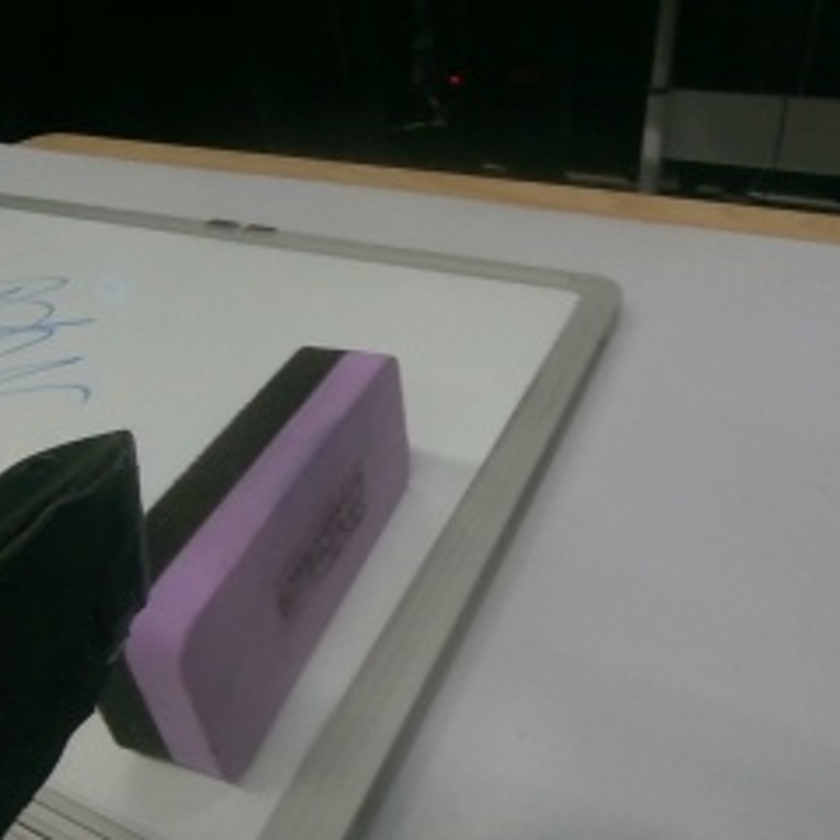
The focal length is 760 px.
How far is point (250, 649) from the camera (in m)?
0.165
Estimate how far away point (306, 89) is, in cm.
172.1
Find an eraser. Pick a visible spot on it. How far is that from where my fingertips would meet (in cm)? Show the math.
Where the fingertips would meet: pixel (496, 464), depth ≈ 11.2 cm
Eraser: pixel (271, 516), depth ≈ 16.5 cm
Forward = object depth - fingertip depth = 16.5 - 11.2 = 5.3 cm
Right of the fingertips ≈ -4.5 cm
Down from the fingertips ≈ 1.4 cm
Straight-line distance = √(forward² + right² + down²) = √(5.3² + (-4.5)² + 1.4²) = 7.1 cm
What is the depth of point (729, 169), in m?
1.769
